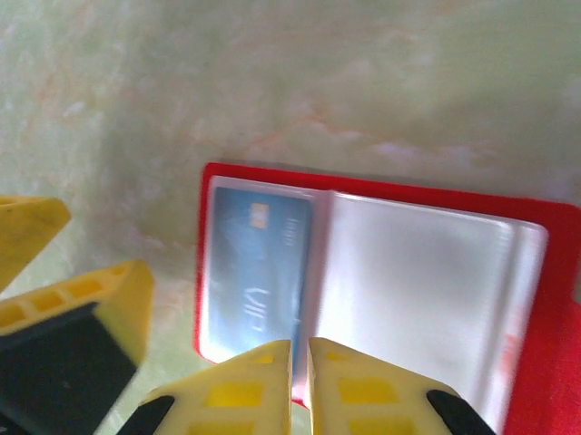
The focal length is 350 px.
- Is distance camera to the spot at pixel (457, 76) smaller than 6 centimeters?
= No.
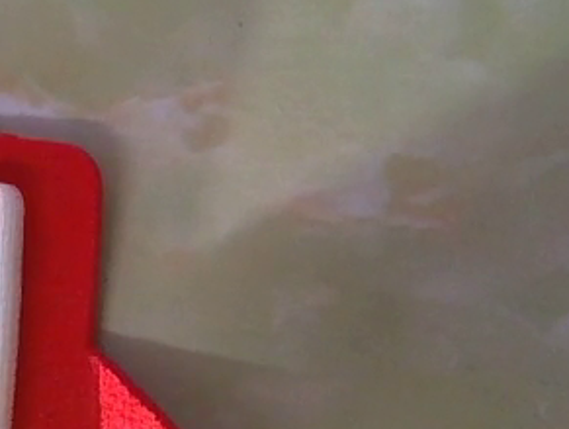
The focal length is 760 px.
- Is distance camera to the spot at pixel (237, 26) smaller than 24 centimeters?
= Yes.
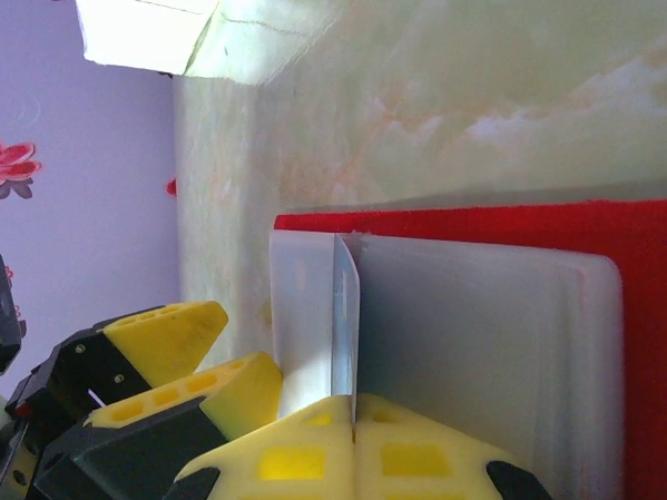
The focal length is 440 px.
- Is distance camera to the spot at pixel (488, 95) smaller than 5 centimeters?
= No.
